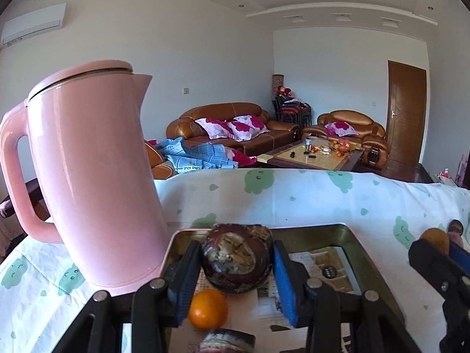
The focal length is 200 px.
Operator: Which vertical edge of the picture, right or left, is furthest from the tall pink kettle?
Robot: right
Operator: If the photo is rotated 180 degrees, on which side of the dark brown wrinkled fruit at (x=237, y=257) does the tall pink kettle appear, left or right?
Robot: right
